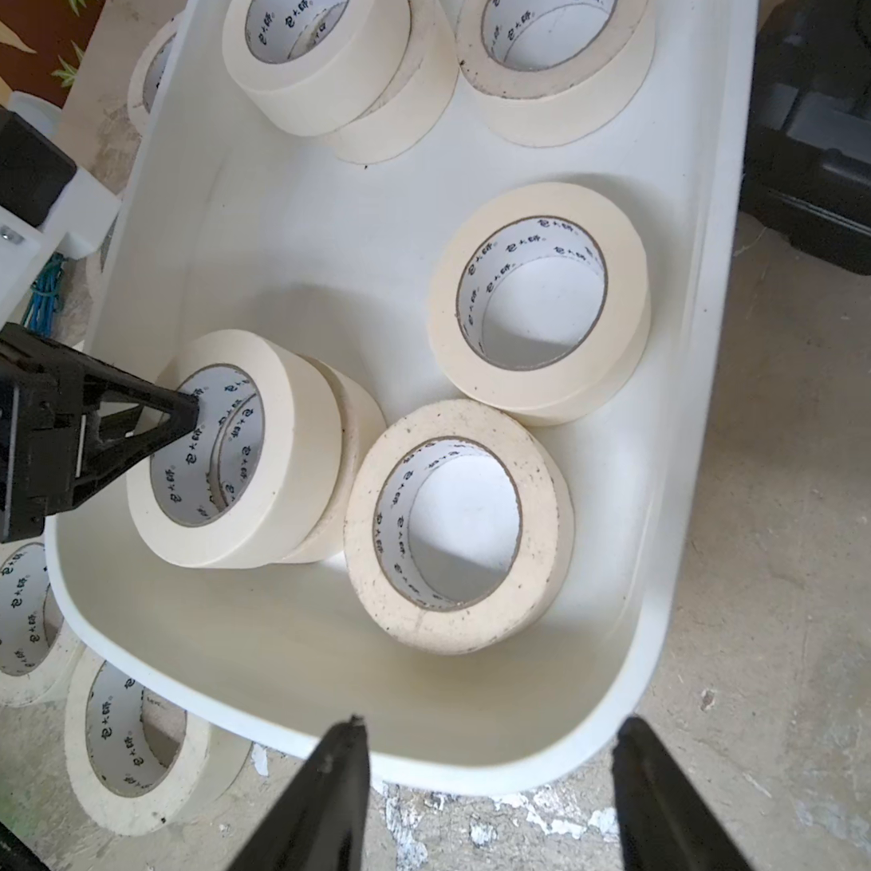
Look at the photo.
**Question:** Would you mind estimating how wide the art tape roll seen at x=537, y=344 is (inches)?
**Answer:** I'd estimate 4.7 inches.

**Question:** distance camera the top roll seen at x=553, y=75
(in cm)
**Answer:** The top roll seen at x=553, y=75 sits about 29.7 centimetres away.

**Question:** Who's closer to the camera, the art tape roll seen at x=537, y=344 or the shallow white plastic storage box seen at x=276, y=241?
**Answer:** Pretty sure it's the art tape roll.

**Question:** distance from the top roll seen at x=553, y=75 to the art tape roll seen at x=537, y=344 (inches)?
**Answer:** Best guess: 5.4 inches.

